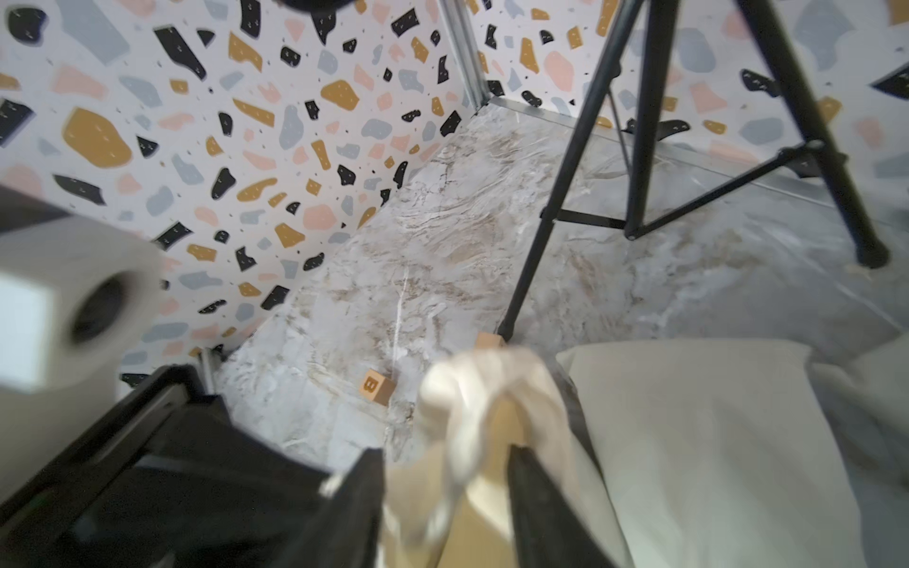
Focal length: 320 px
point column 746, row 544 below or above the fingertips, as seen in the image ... below
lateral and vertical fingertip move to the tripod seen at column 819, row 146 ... 26.2 cm to the right; 6.7 cm up
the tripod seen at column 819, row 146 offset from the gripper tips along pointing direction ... 18.1 cm
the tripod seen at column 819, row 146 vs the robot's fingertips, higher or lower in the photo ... higher
